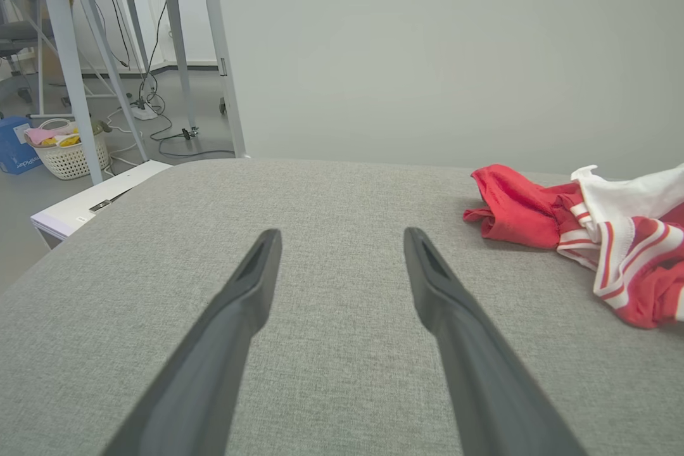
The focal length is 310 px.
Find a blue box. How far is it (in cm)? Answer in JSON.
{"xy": [2, 133], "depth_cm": 112.4}
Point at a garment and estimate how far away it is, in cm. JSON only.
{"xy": [643, 228], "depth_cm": 22.0}
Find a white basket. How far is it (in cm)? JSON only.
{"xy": [64, 159], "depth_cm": 111.3}
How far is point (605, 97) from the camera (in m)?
0.52
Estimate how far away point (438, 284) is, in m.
0.08
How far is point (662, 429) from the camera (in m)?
0.16
